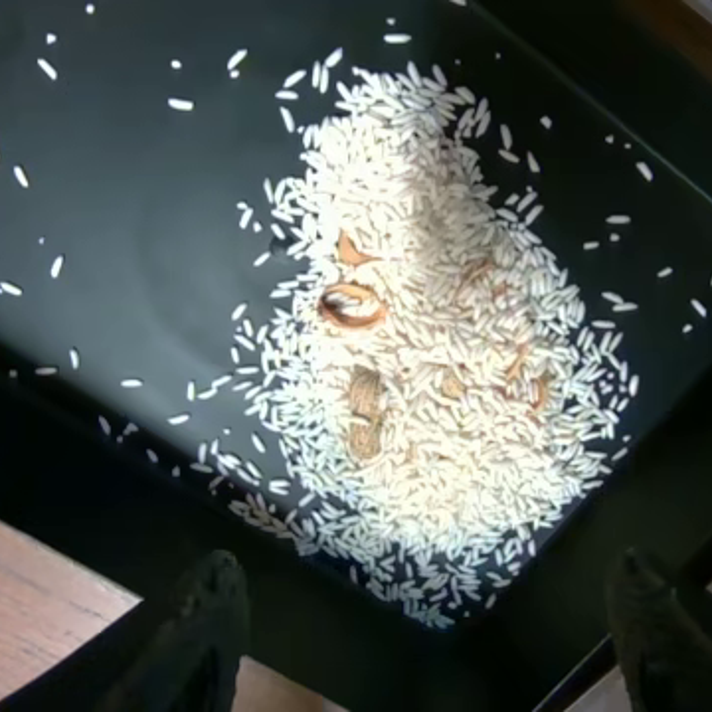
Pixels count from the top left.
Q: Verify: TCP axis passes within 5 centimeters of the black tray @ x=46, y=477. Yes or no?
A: No.
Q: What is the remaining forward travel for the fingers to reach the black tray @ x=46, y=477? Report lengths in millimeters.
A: 77
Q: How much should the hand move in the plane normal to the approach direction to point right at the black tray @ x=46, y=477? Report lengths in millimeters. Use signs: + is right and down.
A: (-106, 38)
